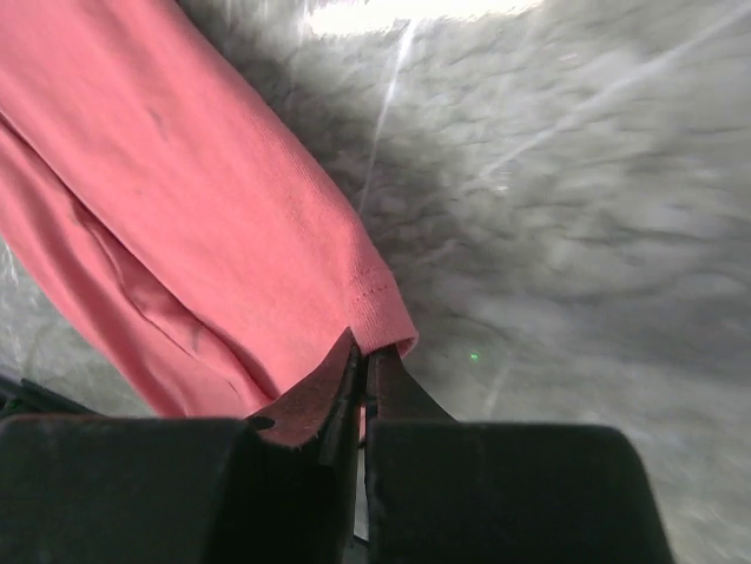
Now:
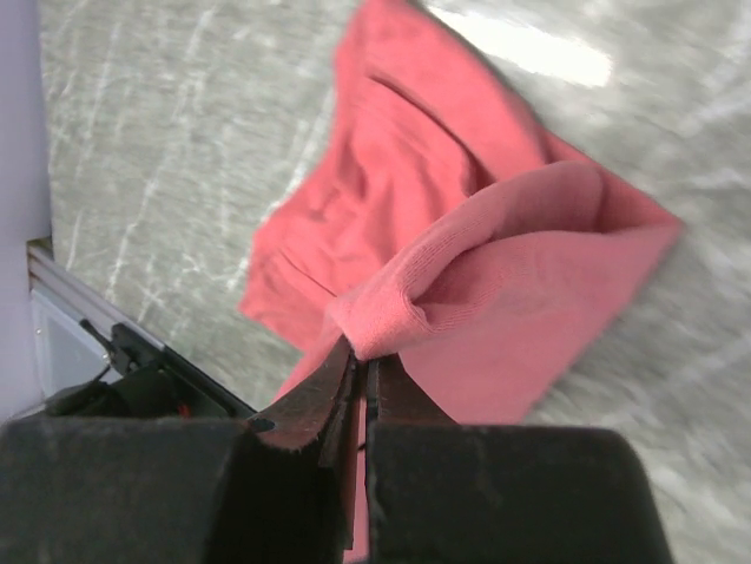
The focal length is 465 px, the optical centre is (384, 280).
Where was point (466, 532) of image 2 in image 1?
on the gripper
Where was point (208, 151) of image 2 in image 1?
out of view
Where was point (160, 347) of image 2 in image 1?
[19, 382]
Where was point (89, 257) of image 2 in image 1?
out of view
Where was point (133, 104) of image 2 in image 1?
out of view
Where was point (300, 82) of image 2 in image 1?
out of view
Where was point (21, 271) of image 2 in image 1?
out of view
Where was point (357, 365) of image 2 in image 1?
on the gripper
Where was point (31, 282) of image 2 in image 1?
out of view
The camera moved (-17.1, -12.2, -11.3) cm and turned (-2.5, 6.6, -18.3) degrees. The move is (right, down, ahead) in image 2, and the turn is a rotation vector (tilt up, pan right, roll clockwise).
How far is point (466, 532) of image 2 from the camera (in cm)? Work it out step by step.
Same point in image 1: it moves with the camera, so can't triangulate
Depth ≈ 2.9 cm
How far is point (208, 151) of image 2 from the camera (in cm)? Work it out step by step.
Same point in image 1: out of view, so can't triangulate
Depth ≈ 40.5 cm
